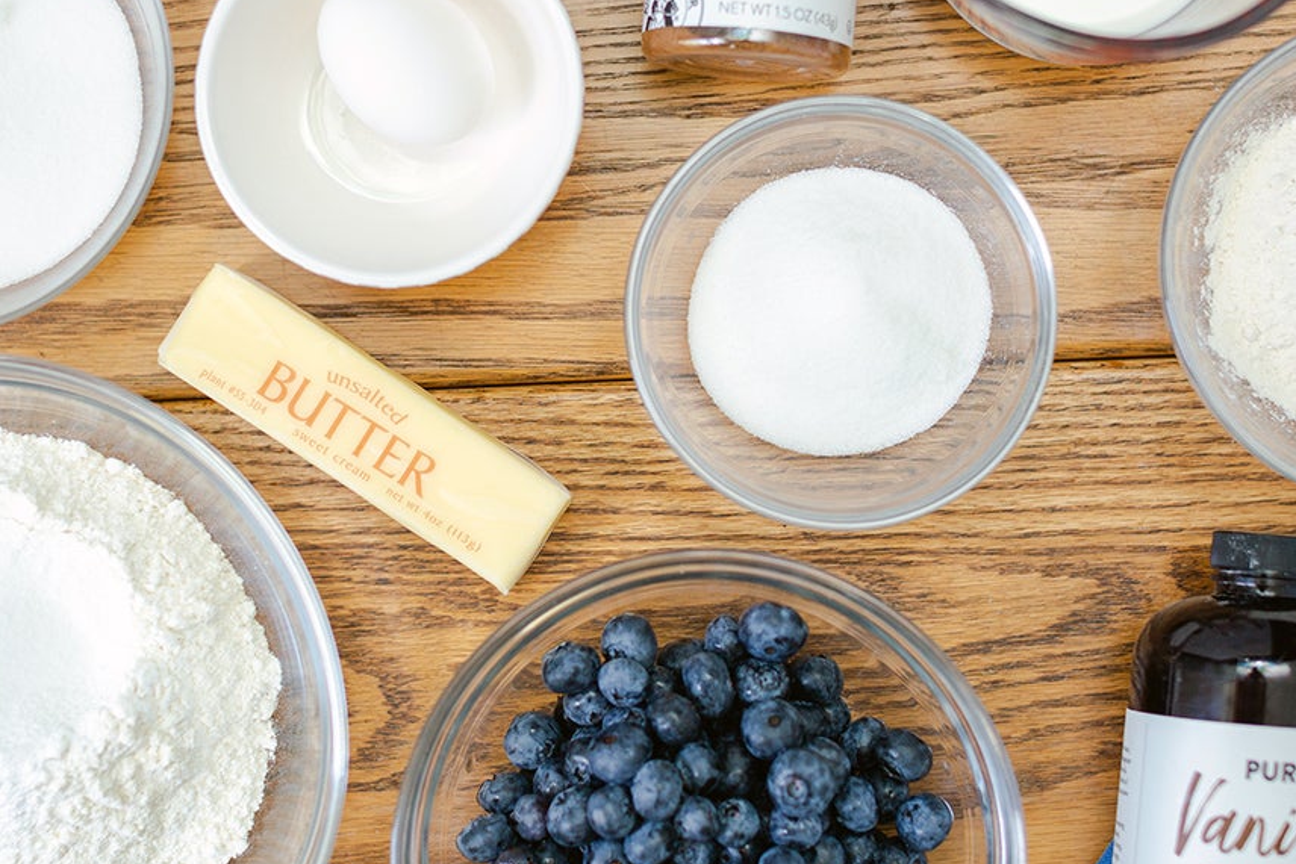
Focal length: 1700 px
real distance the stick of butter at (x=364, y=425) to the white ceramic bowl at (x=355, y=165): 74 millimetres.
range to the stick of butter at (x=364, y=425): 471 millimetres.
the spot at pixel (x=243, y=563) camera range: 477 millimetres.
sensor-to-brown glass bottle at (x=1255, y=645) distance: 447 millimetres.
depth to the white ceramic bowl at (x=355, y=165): 479 millimetres.
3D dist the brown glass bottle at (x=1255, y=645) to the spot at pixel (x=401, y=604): 233 millimetres.
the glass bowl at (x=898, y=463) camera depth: 477 millimetres.
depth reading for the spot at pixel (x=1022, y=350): 476 millimetres.
